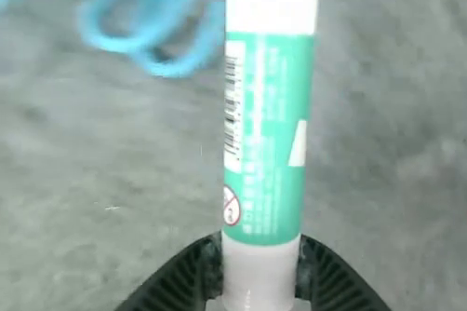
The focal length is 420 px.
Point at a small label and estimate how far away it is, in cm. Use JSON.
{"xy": [269, 68], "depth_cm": 9.8}
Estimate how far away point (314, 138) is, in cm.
20.1
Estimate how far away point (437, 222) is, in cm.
21.5
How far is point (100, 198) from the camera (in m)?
0.198
